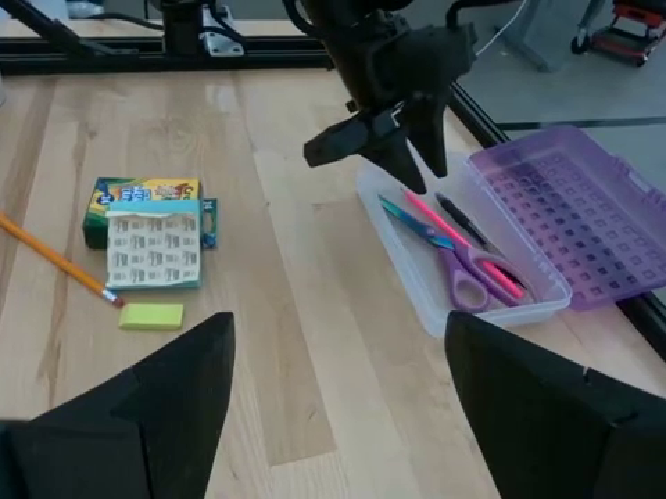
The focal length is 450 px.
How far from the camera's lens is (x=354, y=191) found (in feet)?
1.637

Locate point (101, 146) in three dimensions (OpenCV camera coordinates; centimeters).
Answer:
(-26.2, -11.7, 48.9)

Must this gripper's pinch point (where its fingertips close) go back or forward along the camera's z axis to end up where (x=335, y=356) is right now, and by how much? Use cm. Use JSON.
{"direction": "forward", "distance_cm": 24.7}

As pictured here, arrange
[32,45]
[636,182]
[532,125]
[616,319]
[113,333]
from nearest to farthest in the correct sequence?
[113,333]
[616,319]
[636,182]
[32,45]
[532,125]

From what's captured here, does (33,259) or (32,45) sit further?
(32,45)

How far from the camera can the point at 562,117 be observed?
2.423 meters

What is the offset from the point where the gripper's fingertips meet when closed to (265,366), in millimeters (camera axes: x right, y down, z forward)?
(-53, 71, 231)

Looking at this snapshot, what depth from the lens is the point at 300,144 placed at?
1.784 feet

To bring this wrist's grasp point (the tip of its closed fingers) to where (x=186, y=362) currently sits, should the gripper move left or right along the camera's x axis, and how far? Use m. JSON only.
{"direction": "left", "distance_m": 0.026}

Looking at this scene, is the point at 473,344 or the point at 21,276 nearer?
the point at 473,344

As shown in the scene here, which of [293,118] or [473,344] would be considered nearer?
[473,344]

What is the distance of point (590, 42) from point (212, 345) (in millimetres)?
3689

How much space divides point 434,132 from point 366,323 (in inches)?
7.17

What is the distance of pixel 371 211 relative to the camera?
1.501 ft

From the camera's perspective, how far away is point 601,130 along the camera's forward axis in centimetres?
238.6

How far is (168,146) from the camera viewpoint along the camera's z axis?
50.6cm

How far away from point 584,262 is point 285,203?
0.981ft

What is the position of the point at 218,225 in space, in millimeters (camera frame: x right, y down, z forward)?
(-112, -24, 433)

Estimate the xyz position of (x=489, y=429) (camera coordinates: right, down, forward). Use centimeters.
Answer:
(3.0, 3.5, 9.0)

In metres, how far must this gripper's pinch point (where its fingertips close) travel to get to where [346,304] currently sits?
0.285

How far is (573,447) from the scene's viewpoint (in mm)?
67

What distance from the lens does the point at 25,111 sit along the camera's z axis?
1.678 feet

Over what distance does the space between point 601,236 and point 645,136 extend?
240.3 centimetres

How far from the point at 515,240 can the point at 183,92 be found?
450 millimetres

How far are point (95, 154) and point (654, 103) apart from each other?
3.105 meters

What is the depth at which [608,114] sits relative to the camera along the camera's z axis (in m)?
2.515

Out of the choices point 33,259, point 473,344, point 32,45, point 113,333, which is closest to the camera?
point 473,344
